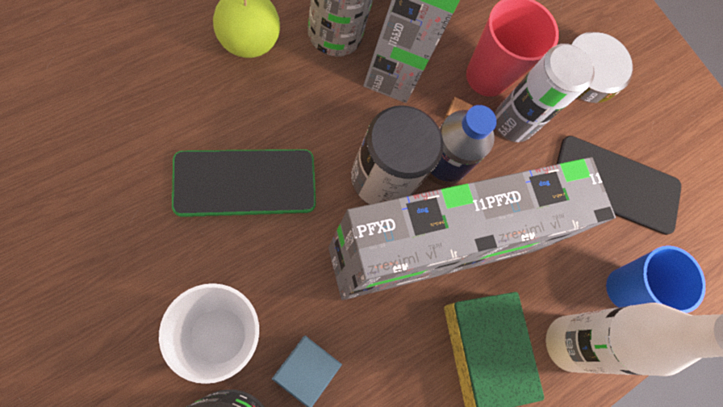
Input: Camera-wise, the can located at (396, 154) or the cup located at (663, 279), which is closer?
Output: the can
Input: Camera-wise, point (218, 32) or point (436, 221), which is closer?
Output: point (436, 221)
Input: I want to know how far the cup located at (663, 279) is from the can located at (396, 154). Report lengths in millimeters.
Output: 338 millimetres
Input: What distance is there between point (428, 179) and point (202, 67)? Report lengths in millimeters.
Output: 286 millimetres
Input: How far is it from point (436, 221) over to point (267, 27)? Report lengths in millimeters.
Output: 293 millimetres
